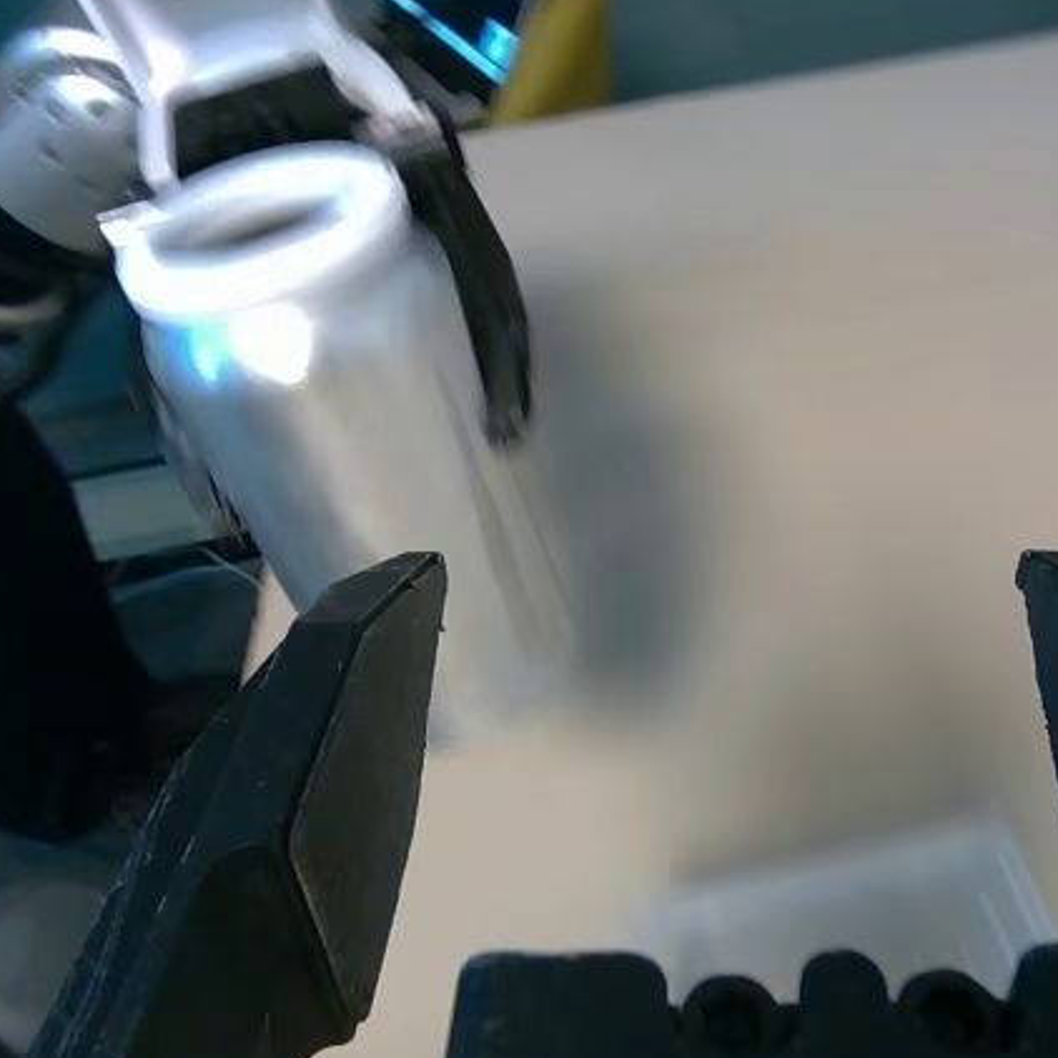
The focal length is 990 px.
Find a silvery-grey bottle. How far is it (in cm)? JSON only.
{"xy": [309, 354], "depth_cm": 15.4}
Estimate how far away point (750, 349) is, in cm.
48.6
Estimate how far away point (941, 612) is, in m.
0.353
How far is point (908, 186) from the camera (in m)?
0.594
